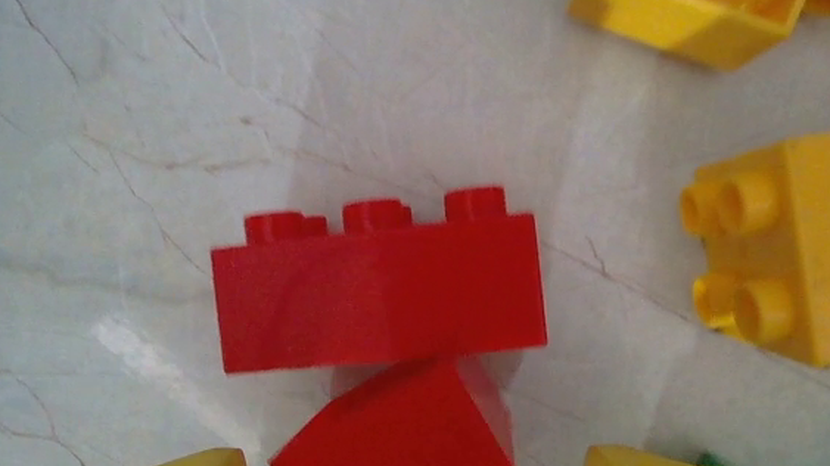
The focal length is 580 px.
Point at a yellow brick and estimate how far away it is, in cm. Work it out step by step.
Location: (783, 214)
Endpoints: (781, 143), (781, 353)
Size in the image = 353 - 143 = 210 px
Actual size: about 3.0 cm
Distance = focal length * actual size / size in the image = 580 * 3.0 / 210 = 8.3 cm
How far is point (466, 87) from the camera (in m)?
0.11
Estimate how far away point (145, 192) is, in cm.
11.9
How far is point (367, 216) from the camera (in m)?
0.08
